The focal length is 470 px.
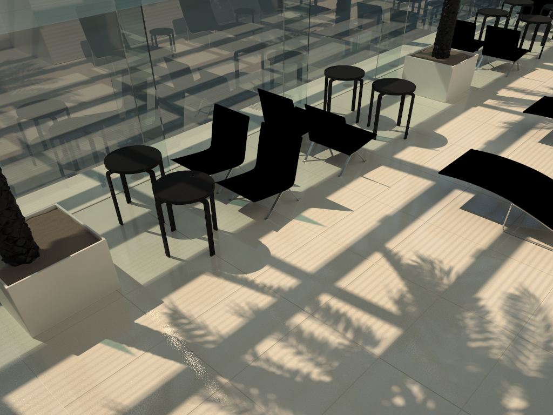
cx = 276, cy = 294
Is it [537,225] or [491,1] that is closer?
[537,225]

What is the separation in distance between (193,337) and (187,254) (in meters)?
1.34

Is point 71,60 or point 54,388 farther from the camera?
point 71,60

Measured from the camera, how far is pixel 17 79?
4.98 m

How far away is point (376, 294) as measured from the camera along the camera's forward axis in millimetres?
4984

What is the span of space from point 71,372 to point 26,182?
264 cm

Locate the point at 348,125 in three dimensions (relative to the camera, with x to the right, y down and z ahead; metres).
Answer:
(1.12, -2.63, 7.32)

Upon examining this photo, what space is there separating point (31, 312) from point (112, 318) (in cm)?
73

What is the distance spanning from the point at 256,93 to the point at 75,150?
124 inches

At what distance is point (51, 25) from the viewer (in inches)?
196

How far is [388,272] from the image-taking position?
5258 millimetres

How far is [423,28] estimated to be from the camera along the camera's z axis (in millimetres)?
10343

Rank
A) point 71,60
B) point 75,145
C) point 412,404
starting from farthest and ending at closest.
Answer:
point 75,145, point 71,60, point 412,404

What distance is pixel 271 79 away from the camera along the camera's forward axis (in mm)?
7684

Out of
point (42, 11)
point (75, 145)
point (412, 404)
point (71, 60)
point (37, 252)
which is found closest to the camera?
point (412, 404)

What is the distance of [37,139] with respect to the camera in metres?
5.41

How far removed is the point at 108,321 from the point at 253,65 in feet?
15.6

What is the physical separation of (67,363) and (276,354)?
192 cm

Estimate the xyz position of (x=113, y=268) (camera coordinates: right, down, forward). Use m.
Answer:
(-1.69, -0.28, 4.89)

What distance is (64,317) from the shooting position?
4719mm

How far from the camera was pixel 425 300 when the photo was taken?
16.1ft

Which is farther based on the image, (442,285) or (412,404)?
(442,285)

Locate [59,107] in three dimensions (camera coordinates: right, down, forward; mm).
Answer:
(-2497, -2162, 5421)
